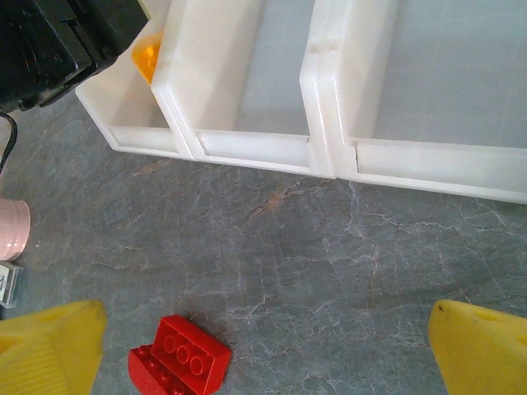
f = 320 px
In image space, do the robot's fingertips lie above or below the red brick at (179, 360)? above
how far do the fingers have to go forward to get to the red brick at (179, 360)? ~9.8cm
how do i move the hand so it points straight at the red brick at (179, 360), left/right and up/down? left by 6.8cm, then down by 15.2cm
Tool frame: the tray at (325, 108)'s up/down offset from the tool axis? up by 4.0cm
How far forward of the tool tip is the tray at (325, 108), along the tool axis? ~10.0cm
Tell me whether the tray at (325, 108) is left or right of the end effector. right
